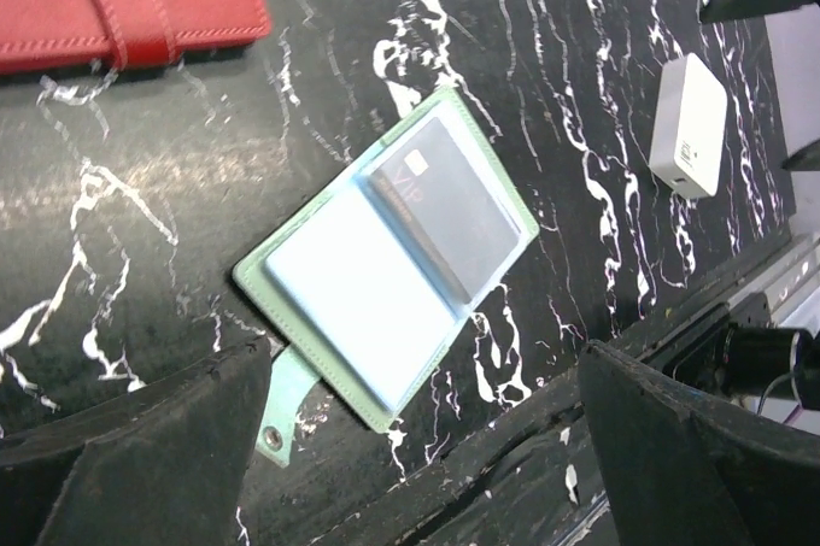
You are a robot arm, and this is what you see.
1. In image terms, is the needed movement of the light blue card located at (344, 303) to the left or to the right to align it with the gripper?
right
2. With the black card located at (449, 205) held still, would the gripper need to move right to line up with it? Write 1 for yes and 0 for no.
1
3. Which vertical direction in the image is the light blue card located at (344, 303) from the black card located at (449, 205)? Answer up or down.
down
